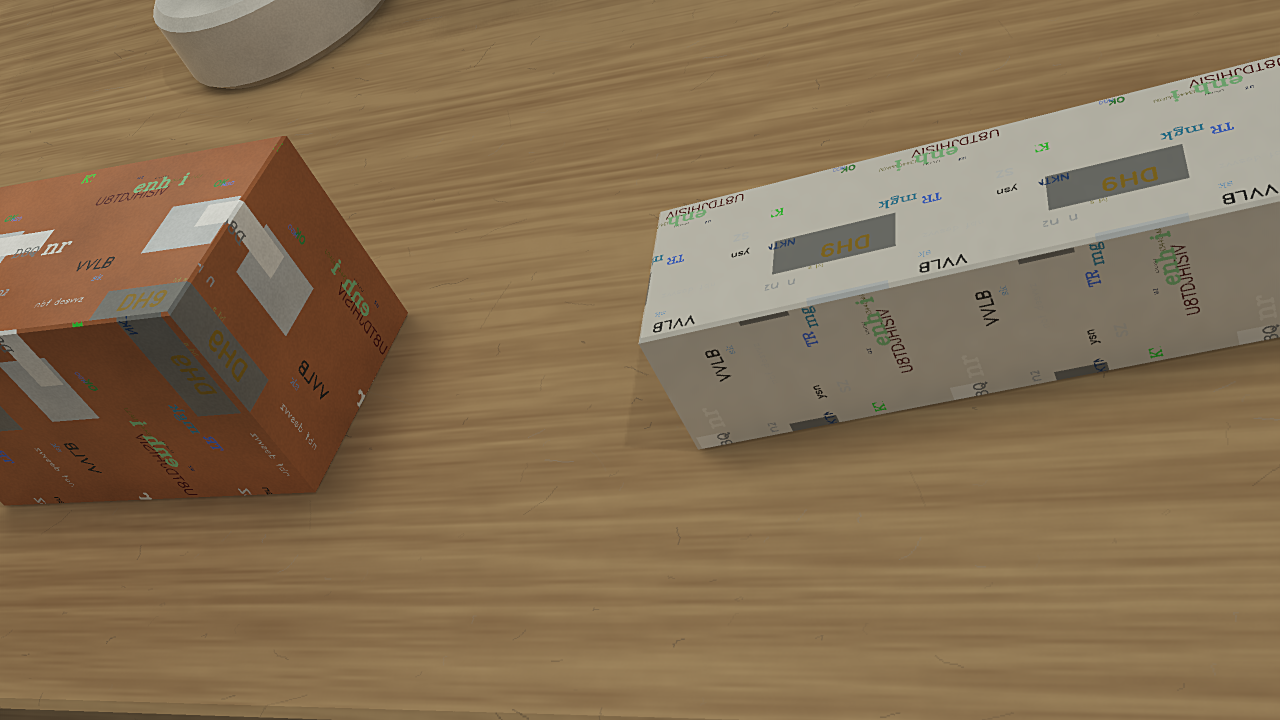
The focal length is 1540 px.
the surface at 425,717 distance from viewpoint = 35 cm
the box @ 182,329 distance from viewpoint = 38 cm
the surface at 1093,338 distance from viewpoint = 33 cm
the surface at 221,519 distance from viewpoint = 42 cm
